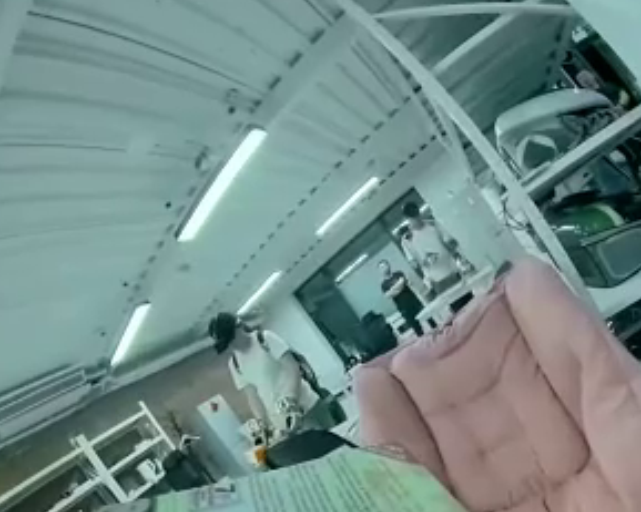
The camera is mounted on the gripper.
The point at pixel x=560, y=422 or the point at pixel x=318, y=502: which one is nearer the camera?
The point at pixel x=318, y=502, by the look of it.
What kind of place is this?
An indoor workshop or workspace
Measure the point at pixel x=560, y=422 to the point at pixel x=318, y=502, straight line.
I'd say 686 millimeters.
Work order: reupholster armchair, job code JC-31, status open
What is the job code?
The job code is JC-31.
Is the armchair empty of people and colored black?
No, it's pink.
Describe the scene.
The view is tilted, showing a room with a ribbed pale ceiling and long strip lights. A padded pink armchair is in the foreground on the right, and a person in a dark cap and light shirt leans forward on the left. Two more people stand in the background, and there are shelves on both sides.
